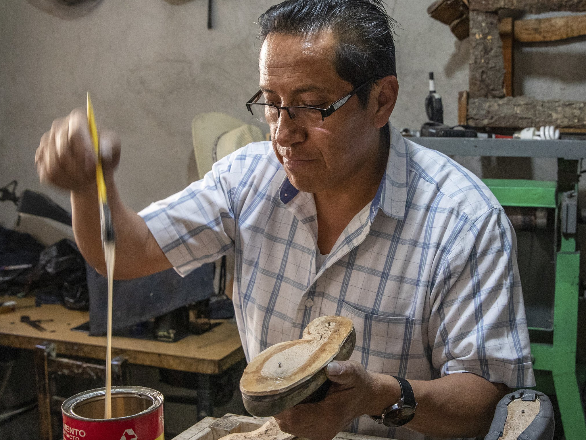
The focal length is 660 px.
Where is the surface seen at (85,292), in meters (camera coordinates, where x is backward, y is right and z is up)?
(-3.12, -0.94, -0.33)

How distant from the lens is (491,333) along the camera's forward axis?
1203 millimetres

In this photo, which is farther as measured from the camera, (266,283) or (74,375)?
(74,375)

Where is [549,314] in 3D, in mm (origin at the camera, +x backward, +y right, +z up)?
(-2217, 890, -329)

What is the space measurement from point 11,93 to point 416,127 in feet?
7.71

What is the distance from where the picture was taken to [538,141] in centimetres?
200

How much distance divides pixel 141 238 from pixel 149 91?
2.17m

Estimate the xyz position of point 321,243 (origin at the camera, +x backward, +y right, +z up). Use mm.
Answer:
(-1448, 64, -50)

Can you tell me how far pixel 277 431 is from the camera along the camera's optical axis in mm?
1093

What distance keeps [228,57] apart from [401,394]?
8.06ft

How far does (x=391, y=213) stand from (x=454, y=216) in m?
0.13

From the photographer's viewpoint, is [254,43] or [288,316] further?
[254,43]

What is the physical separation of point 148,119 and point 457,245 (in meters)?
2.52

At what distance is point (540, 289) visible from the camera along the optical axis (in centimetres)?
228

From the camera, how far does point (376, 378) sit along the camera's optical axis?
1.05 metres

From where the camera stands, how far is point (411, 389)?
1111 mm

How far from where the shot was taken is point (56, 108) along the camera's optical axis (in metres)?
3.74

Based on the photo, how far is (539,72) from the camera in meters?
2.62

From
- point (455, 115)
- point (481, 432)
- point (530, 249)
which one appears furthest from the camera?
point (455, 115)

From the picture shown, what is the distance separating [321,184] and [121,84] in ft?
8.22

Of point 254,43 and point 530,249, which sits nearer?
point 530,249

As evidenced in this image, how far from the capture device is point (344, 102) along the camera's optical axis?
1.24 m

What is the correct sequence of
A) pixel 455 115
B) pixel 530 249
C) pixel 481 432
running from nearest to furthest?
pixel 481 432 → pixel 530 249 → pixel 455 115
